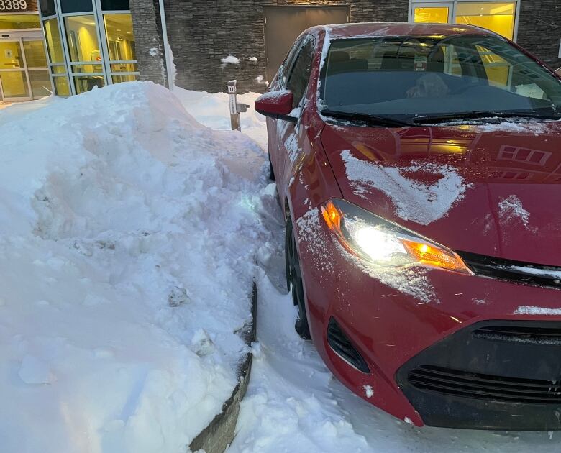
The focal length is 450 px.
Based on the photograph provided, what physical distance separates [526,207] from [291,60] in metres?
3.16

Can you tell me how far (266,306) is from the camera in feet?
9.30

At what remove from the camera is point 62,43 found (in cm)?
1207

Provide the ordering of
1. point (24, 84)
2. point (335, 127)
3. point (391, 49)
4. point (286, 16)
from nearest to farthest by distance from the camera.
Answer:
point (335, 127) → point (391, 49) → point (286, 16) → point (24, 84)

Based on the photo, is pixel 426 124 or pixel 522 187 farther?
pixel 426 124

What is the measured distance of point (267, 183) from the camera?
491 cm

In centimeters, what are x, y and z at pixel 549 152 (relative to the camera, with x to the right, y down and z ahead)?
(124, -34, 204)

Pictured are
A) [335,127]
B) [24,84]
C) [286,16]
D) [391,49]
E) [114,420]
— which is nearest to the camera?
[114,420]

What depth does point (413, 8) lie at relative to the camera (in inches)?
447

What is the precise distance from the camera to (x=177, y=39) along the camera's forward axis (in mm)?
11148

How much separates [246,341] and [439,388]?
1.01 m

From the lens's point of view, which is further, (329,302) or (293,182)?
(293,182)

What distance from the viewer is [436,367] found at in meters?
1.65

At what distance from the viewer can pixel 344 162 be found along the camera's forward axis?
206cm

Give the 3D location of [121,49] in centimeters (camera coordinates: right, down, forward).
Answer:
(-426, -477, 1197)

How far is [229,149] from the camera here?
5.81 metres

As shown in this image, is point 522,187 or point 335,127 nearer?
point 522,187

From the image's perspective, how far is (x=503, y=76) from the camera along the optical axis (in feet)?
10.2

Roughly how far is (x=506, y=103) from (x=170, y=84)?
10093mm

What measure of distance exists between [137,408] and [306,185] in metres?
1.25

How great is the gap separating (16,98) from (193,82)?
26.9 ft

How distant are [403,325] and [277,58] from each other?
35.6 ft

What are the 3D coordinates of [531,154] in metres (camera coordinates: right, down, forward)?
(1.14, -0.33, 2.03)
